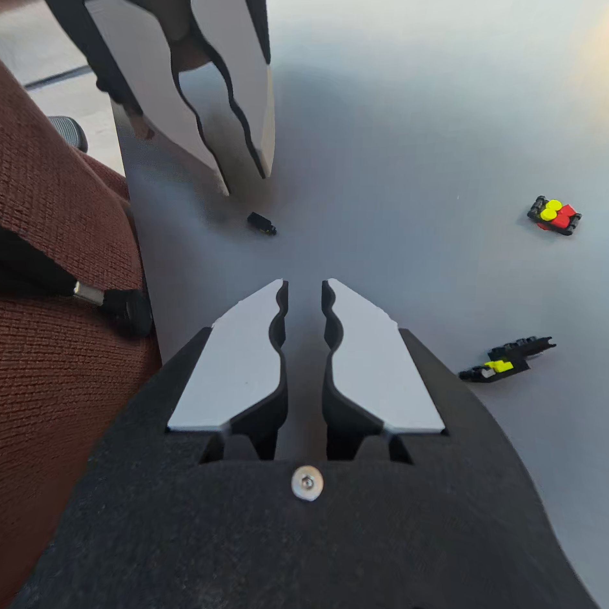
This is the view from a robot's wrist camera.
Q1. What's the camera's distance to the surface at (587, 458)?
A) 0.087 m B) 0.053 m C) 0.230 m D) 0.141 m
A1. D

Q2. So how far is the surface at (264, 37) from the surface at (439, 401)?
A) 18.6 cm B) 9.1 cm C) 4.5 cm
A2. A

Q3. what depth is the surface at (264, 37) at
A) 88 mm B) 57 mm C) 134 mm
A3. C

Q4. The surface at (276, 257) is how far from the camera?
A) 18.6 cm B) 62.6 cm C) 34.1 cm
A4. A

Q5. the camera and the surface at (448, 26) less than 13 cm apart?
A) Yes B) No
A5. B

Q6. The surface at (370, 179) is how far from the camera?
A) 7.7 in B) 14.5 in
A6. A

